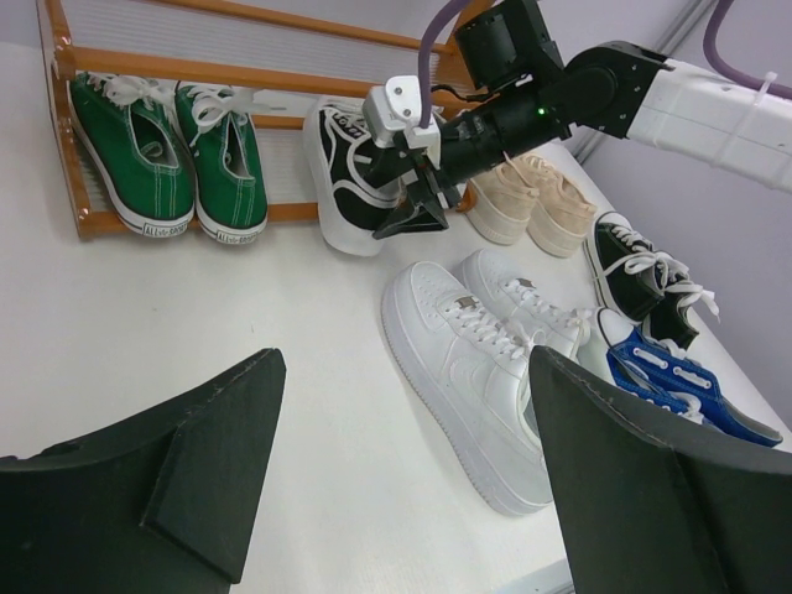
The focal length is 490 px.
1. what side of the black-and-white sneaker at [339, 147] is the gripper on, horizontally speaking, in this image?
right
2. Is the shoe at [121, 114] found to the left or right of the black-and-white sneaker at [339, 147] in this wrist-cam image?
left
3. Would the white sneaker at [488, 272] be described as being to the right of the gripper? (yes/no)
yes
4. Should the white sneaker at [488, 272] go down or up in the frame in order to reach the shoe at [121, 114]?
up
